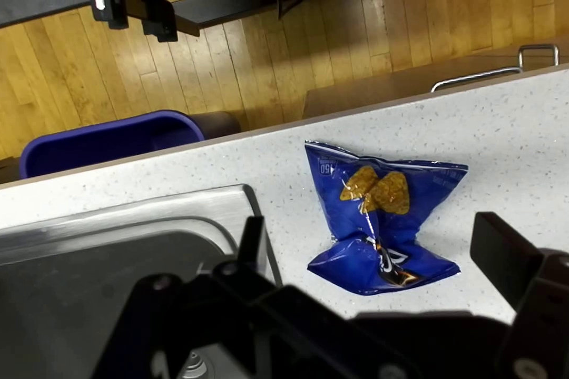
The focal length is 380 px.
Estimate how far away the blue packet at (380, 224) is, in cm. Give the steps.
Real size ≈ 11.3 cm
Opposite edges: (375, 293), (386, 160)
Size in pixels = √((386 − 375)² + (293 − 160)²) = 133 px
Distance = focal length × real size ÷ size in pixels = 380 × 11.3 ÷ 133 = 32.3 cm
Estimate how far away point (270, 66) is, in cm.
116.7
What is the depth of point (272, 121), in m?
1.220
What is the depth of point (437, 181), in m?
0.310
